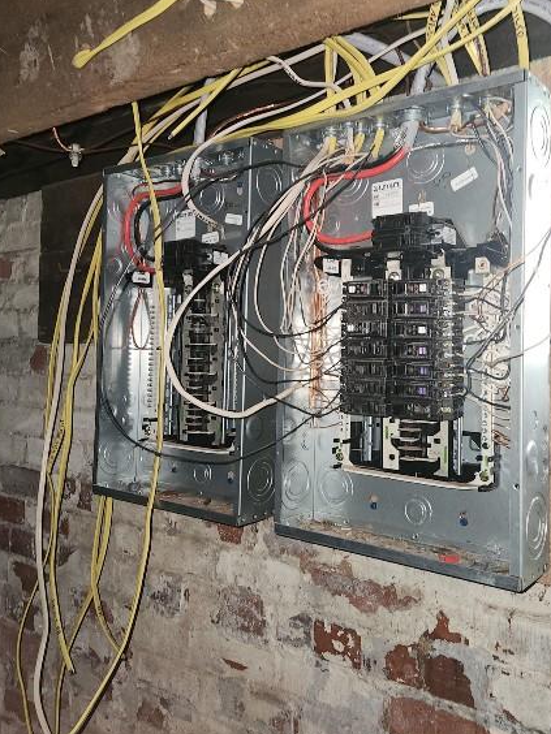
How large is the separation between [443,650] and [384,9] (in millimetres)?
960

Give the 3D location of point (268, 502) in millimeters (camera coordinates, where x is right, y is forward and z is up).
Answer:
(-11, 1218, -246)

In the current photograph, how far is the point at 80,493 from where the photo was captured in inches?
63.6

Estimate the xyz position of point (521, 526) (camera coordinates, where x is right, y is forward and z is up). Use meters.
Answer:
(0.33, 0.90, -0.22)

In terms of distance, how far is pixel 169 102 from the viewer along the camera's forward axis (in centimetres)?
131

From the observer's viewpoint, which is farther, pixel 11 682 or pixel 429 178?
pixel 11 682

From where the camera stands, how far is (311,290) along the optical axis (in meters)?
1.19

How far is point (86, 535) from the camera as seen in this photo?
1601 mm

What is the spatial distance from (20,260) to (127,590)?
35.0 inches

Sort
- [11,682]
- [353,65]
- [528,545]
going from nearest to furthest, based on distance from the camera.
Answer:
[528,545], [353,65], [11,682]

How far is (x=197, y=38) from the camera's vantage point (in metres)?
0.88

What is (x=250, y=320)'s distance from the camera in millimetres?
1145

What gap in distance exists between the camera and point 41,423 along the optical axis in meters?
1.70

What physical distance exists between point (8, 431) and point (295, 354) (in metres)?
0.97

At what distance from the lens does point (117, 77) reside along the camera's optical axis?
96 cm

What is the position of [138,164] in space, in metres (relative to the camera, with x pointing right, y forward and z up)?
(-0.27, 1.31, 0.40)

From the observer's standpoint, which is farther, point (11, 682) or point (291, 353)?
point (11, 682)

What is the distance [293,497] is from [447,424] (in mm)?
306

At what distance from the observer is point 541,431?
3.07ft

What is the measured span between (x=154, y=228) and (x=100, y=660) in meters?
1.00

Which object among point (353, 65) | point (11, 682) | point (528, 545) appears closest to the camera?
point (528, 545)

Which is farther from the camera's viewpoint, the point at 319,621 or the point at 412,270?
the point at 319,621

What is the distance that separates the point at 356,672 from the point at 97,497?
718 millimetres
